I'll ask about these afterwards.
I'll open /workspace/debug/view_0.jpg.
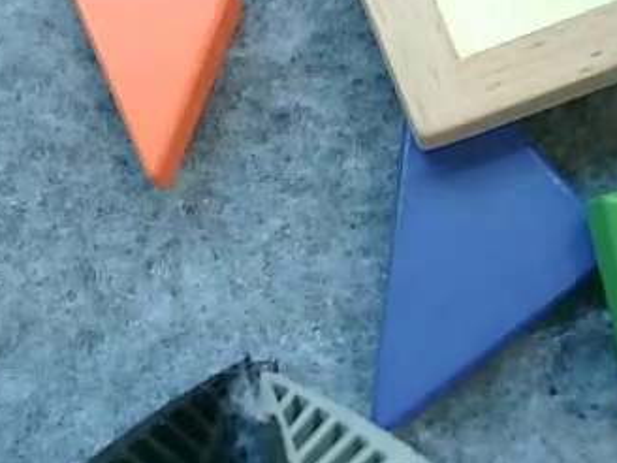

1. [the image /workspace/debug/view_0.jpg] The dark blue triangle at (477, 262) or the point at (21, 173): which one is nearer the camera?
The dark blue triangle at (477, 262).
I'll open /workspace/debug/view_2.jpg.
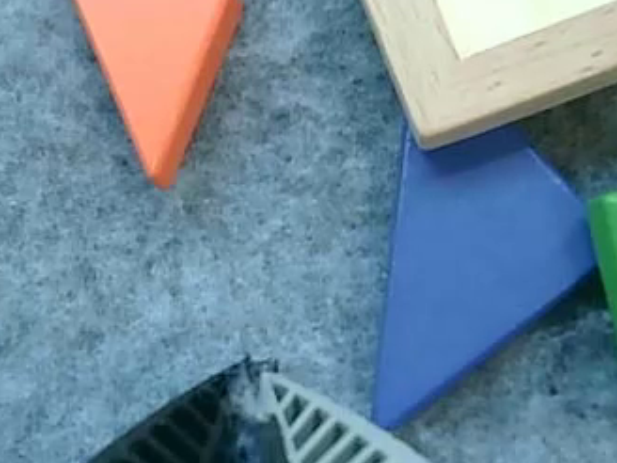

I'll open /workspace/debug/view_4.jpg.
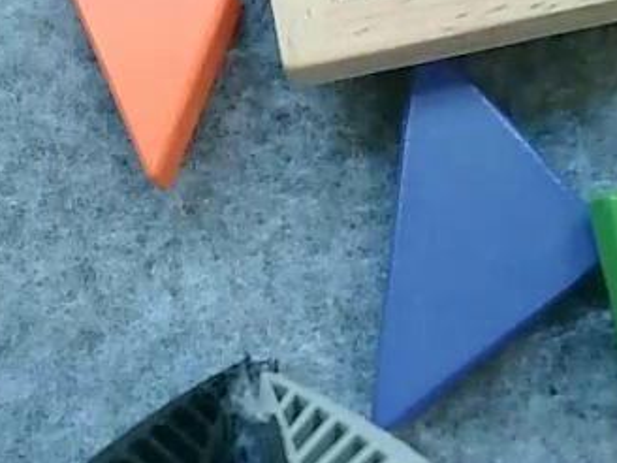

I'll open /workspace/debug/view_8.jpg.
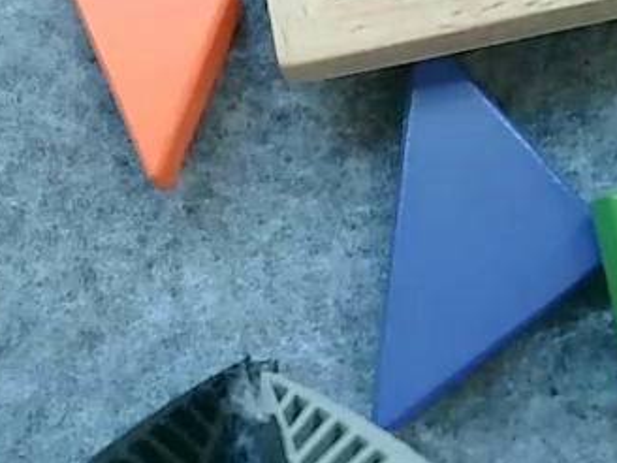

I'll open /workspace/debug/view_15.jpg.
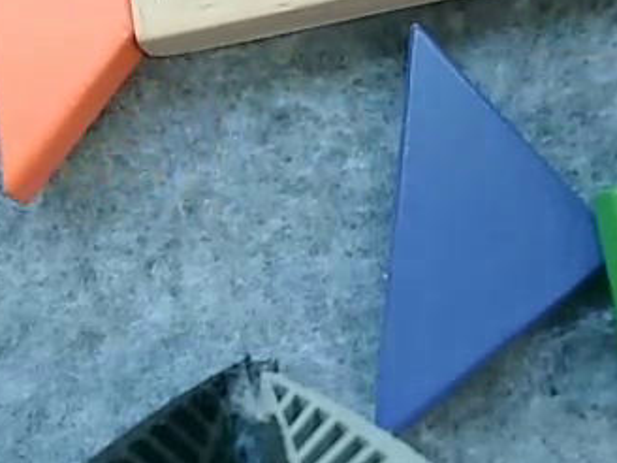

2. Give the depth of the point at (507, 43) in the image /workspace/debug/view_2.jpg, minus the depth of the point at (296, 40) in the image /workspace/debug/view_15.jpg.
-2.4 cm.
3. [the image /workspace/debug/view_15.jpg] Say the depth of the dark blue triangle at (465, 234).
About 12.6 cm.
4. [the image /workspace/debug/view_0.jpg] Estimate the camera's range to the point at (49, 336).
About 14.7 cm.
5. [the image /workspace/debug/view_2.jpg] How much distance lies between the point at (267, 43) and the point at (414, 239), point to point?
About 4.5 cm.
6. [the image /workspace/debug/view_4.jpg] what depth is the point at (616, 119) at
About 13.4 cm.
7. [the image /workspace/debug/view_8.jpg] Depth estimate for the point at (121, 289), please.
About 14.5 cm.
